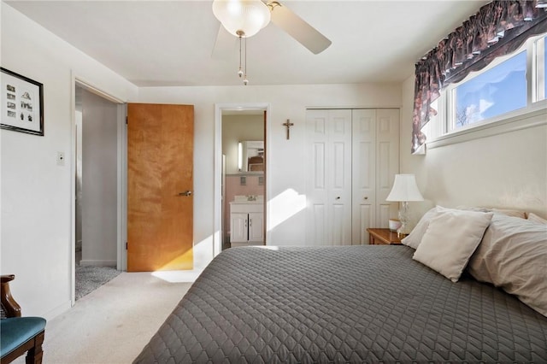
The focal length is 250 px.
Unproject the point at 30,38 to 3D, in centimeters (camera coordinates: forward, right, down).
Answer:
(191, -185, -109)

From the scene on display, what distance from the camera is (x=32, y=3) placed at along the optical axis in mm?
1740

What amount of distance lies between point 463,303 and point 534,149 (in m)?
1.10

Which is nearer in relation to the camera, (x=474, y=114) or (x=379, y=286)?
(x=379, y=286)

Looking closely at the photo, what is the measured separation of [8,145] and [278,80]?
2.54 meters

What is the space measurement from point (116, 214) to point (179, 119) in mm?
1525

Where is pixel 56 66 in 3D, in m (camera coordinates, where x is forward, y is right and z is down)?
(2.14, -1.85, -0.99)

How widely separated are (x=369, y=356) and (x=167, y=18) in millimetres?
2327

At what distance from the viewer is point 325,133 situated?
3285 millimetres

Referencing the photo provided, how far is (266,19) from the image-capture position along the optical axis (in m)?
1.20

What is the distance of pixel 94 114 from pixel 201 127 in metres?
1.45

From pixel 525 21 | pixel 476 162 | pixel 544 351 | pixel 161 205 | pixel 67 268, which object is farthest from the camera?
pixel 161 205

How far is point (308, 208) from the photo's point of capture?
3.29 m

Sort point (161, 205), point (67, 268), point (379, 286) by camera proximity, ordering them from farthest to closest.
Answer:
1. point (161, 205)
2. point (67, 268)
3. point (379, 286)

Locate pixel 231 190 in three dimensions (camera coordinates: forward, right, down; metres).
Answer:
(4.60, -0.78, 0.15)

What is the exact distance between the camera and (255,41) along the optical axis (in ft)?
7.12

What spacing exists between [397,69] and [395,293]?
101 inches

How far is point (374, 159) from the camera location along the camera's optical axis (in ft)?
10.7

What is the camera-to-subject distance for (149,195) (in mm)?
3117

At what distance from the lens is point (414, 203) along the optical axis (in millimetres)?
2855

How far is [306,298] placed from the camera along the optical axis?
1069 mm

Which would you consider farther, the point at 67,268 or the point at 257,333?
the point at 67,268

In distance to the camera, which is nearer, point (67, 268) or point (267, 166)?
point (67, 268)
